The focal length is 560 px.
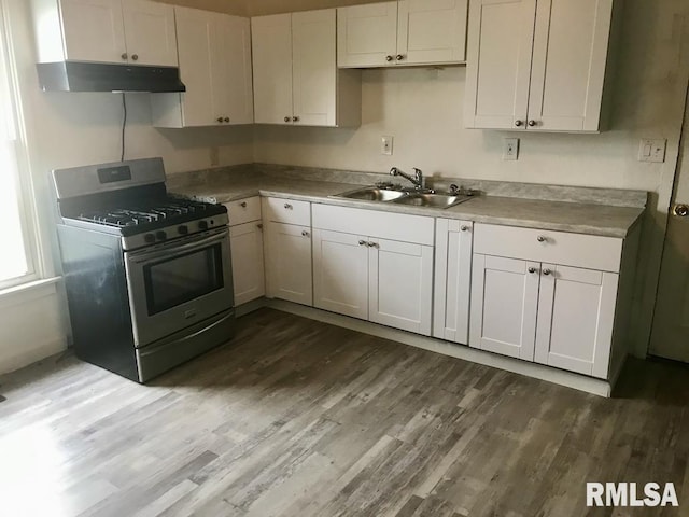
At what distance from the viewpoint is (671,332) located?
10.5 feet

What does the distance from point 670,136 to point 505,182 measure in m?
0.90

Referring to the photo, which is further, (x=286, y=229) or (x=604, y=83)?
(x=286, y=229)

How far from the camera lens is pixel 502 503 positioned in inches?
84.3

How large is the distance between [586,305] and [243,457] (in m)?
1.79

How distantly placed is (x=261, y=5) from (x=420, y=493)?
3.59 m

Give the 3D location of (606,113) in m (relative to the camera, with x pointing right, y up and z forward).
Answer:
(1.40, 0.77, 2.99)

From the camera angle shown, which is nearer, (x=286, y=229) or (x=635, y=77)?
(x=635, y=77)

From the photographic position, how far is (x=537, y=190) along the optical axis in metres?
3.37

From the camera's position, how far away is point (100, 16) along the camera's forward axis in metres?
3.05

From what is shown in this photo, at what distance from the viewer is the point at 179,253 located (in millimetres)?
3135

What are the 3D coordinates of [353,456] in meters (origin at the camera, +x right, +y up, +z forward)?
(0.04, -0.86, 2.44)

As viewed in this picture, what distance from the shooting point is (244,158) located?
4.54 m

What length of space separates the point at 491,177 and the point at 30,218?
276 cm

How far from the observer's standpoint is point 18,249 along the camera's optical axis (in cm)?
323

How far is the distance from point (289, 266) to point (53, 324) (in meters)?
1.50

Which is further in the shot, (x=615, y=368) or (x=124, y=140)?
(x=124, y=140)

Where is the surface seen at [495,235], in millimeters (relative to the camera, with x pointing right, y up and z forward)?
(800, 122, 2969)

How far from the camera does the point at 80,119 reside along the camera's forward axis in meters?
3.36

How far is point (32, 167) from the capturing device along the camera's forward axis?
3.18m

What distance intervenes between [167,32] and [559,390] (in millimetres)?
3058
